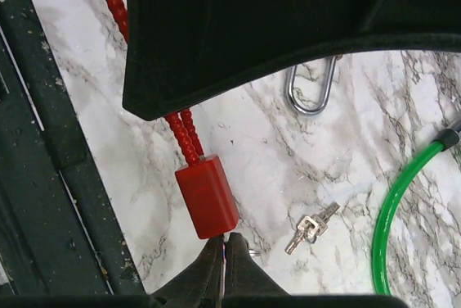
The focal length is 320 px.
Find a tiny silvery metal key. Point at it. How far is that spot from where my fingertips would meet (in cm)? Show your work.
Where the fingertips would meet: pixel (227, 241), depth: about 14.9 cm
Tiny silvery metal key: pixel (312, 227), depth: about 31.4 cm
Forward = object depth - fingertip depth = 31.4 - 14.9 = 16.5 cm
Right of the fingertips: about 7.6 cm
Down from the fingertips: about 0.9 cm
Distance = sqrt(forward^2 + right^2 + down^2) = sqrt(16.5^2 + 7.6^2 + 0.9^2) = 18.2 cm
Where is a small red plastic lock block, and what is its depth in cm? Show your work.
Location: (203, 182)
Edges: (196, 164), (222, 233)
Apparent span = sqrt((222 - 196)^2 + (233 - 164)^2) = 74 px
Actual span: about 3.0 cm
Depth = focal length * actual span / apparent span = 320 * 3.0 / 74 = 13.0 cm
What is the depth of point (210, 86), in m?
0.101
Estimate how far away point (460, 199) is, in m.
0.377
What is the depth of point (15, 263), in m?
0.245
